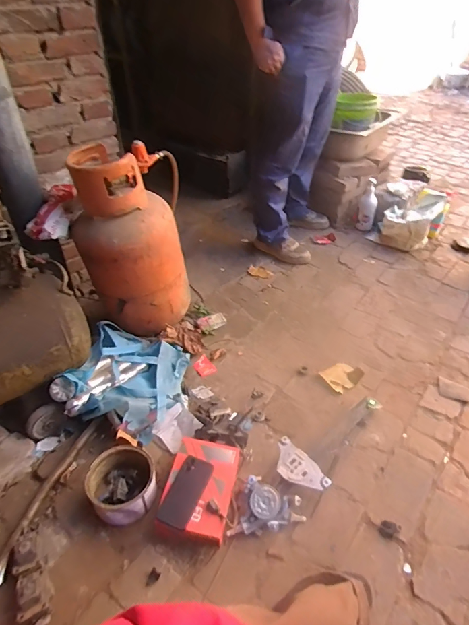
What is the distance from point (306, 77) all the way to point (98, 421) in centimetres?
133.5

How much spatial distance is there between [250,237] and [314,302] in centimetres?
57.9

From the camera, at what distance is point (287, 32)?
1.258 metres

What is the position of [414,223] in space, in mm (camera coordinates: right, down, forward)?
(801, -396, 1703)

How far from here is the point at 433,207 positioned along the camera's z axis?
1705 mm

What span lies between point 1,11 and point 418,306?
1612 mm

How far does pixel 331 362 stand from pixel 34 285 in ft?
2.974

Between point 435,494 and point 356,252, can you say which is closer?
point 435,494

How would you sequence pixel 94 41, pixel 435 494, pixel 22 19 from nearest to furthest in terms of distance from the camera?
1. pixel 435 494
2. pixel 22 19
3. pixel 94 41

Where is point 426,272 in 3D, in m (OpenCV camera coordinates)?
(0.838, -0.175, 1.672)

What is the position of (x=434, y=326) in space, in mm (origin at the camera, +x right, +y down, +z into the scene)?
(728, 50, 1401)

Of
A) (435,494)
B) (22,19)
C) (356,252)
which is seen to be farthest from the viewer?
(356,252)

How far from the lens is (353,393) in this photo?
1167 millimetres

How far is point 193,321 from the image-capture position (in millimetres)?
1450

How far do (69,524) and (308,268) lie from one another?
4.197 feet

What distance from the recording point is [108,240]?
3.571 ft

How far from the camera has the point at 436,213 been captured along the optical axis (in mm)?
1684

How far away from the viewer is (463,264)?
5.549 feet

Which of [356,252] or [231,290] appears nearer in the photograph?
[231,290]

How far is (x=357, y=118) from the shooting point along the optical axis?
1799mm

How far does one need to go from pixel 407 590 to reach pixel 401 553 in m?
0.068

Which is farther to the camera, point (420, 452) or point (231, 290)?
point (231, 290)

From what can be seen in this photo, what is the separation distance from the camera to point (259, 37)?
4.079 ft
